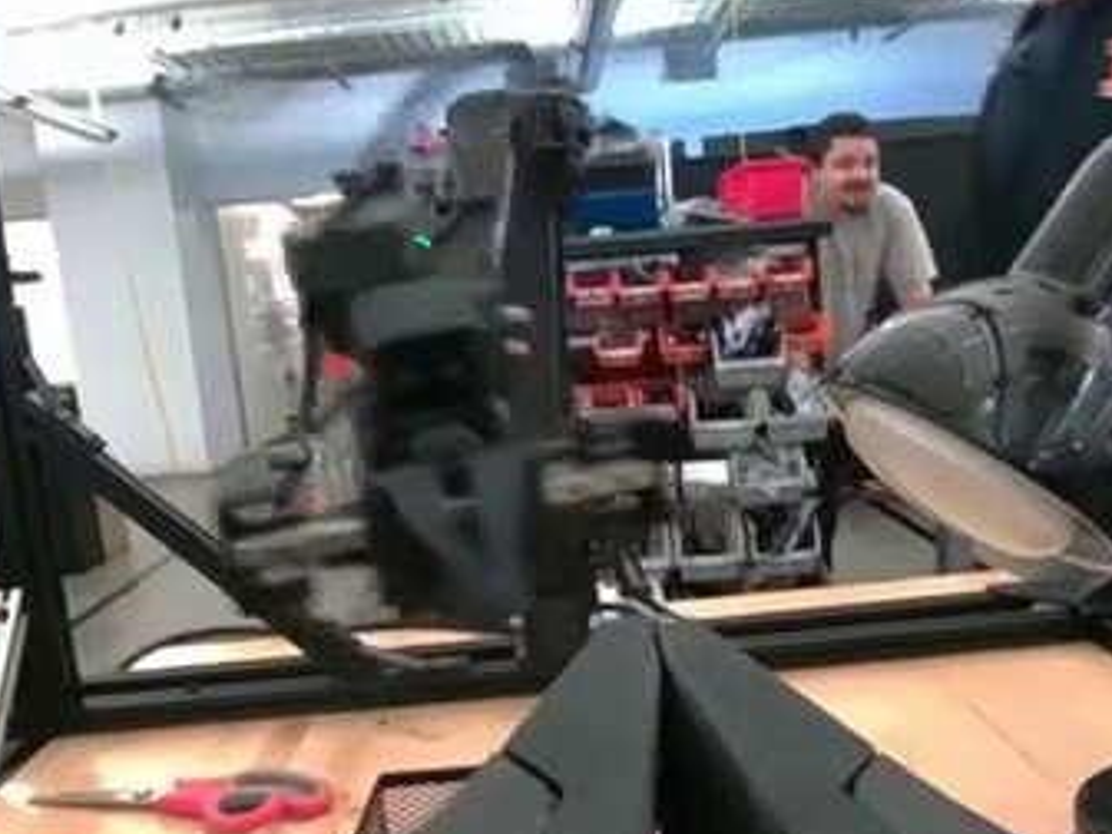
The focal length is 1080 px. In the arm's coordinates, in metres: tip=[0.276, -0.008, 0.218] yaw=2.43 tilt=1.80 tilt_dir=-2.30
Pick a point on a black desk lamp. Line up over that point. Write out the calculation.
Black desk lamp: at (1067, 375)
Where the gripper would land: below the image
Offset right in the image ~ 0.174 m
Offset up in the image ~ 0.269 m
Image right, in the arm's axes = (cos(yaw), sin(yaw)) = (cos(2.43), sin(2.43)) = (-0.757, 0.653)
Image up, in the arm's axes = (-sin(yaw), cos(yaw)) = (-0.653, -0.757)
Move = offset right * image right + offset up * image up = 0.174 * (-0.757, 0.653) + 0.269 * (-0.653, -0.757) = (-0.307, -0.090) m
New position = tip + move = (0.276, -0.008) + (-0.307, -0.090) = (-0.031, -0.098) m
Length of the move = sqrt((-0.307)**2 + (-0.090)**2) = 0.320 m
Lined up to begin with (within 0.02 m)? 0.320 >= 0.02, so no
